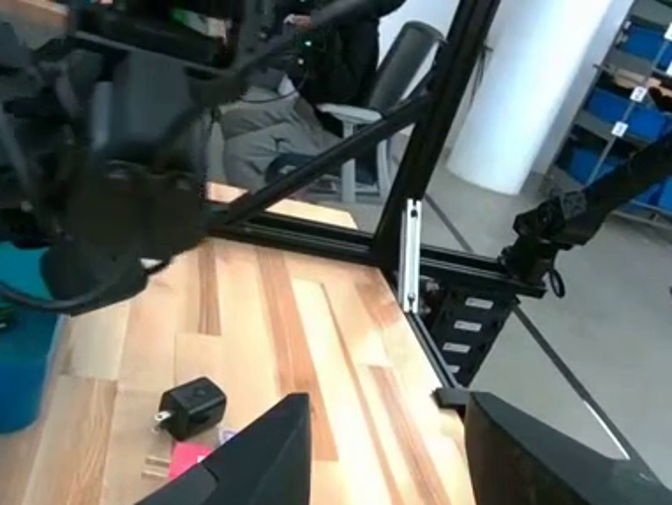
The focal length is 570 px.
**Question:** From where this photo was taken, how far away is the black plug block?
**Answer:** 42.0 centimetres.

**Question:** Tell me the width of the black plug block in the real world.
**Answer:** 5.1 centimetres.

